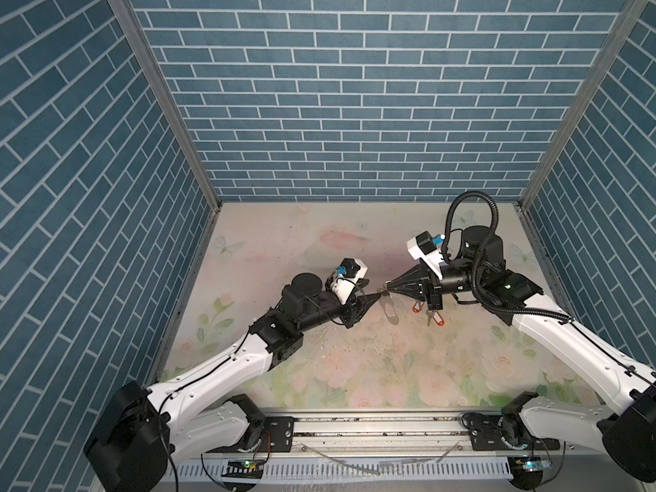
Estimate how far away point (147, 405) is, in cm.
43.8
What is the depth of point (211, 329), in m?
0.92
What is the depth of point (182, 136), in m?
1.01
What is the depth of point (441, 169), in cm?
115.6
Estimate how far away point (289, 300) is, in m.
0.57
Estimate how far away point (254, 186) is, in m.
1.22
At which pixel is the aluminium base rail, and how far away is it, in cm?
(442, 431), 76.9 cm
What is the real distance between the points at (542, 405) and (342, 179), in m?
0.88
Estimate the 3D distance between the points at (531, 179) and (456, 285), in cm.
78.2
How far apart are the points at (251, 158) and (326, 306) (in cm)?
68.0
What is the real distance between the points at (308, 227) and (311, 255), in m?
0.12
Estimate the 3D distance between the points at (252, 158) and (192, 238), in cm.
34.5
